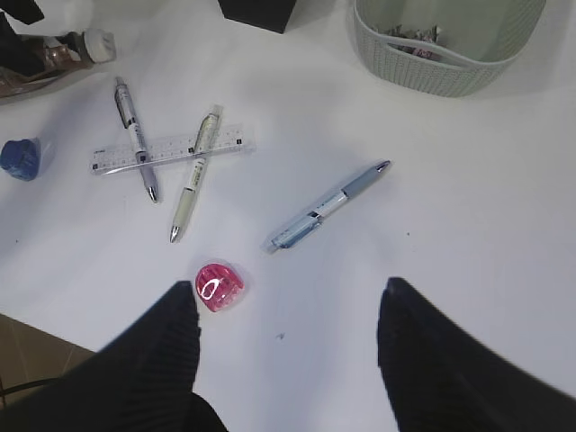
**Question:** Could you tell me how far to the left or right the basket at (487, 31) is from the fingers? Roughly is fine. Reply in plain English.
**Answer:** Measured sideways from the fingers, the position of the basket at (487, 31) is 21 cm to the right.

**Question:** Could you tell me how far to the left or right the blue-grey pen at (301, 229) is from the fingers? Roughly is fine. Reply in plain English.
**Answer:** Measured sideways from the fingers, the position of the blue-grey pen at (301, 229) is 2 cm to the right.

**Question:** Could you tell me how far to the left or right the pink sharpener at (219, 285) is from the fingers? Roughly is fine. Reply in plain English.
**Answer:** Measured sideways from the fingers, the position of the pink sharpener at (219, 285) is 6 cm to the left.

**Question:** Please estimate how far the basket at (487, 31) lies ahead of the gripper tips along its pointing axis. Roughly is fine. Reply in plain English.
**Answer:** The along-axis distance from the fingertips to the basket at (487, 31) works out to 38 cm.

**Question:** Compute the distance along the gripper's forward axis from the finger tips to the blue-grey pen at (301, 229). Roughly is fine. Reply in plain English.
**Answer:** To be level with the blue-grey pen at (301, 229), the gripper must still advance 27 cm.

**Question:** How far must you still advance to be level with the pink sharpener at (219, 285)? Roughly is fine. Reply in plain English.
**Answer:** Projected onto the approach axis, the distance from the fingertips to the pink sharpener at (219, 285) comes to 24 cm.

